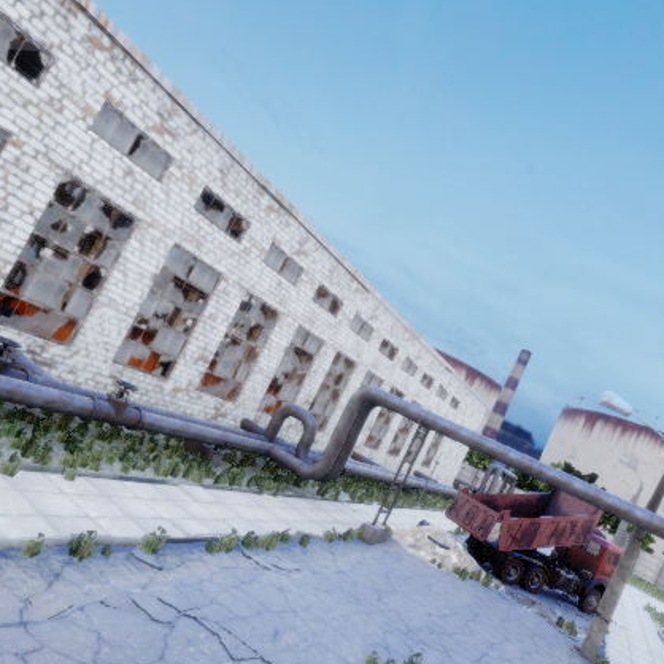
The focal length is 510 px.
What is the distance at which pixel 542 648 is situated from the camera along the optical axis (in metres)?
15.1

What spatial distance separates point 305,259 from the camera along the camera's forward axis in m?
26.3

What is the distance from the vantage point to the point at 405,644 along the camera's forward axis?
11.0 meters

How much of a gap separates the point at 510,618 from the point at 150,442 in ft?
45.4

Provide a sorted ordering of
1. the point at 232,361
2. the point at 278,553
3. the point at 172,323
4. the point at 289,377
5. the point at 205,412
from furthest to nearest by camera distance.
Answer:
1. the point at 289,377
2. the point at 232,361
3. the point at 172,323
4. the point at 205,412
5. the point at 278,553

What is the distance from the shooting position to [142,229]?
19009mm

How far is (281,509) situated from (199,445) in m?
4.16

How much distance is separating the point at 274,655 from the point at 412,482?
29.2 meters

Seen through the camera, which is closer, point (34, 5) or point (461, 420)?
point (34, 5)

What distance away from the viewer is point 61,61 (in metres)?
15.6

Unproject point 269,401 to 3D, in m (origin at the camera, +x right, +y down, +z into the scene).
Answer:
(-3.92, 4.50, 32.55)

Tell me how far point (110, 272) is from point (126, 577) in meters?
12.5

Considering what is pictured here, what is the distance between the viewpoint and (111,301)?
18.9 metres

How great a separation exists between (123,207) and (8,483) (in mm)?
10754

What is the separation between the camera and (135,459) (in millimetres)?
15470

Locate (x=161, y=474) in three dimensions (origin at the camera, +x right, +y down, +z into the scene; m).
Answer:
(-4.98, 4.22, 15.06)

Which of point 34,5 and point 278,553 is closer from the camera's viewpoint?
point 278,553

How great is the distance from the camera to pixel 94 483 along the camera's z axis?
12236 millimetres

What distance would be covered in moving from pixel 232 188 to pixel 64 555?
16.1 meters

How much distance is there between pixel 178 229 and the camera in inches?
793

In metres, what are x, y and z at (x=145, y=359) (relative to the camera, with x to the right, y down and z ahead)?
(-8.64, 1.38, 24.34)

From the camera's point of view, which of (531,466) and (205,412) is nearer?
(531,466)

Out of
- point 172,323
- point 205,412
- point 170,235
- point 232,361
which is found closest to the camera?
point 170,235
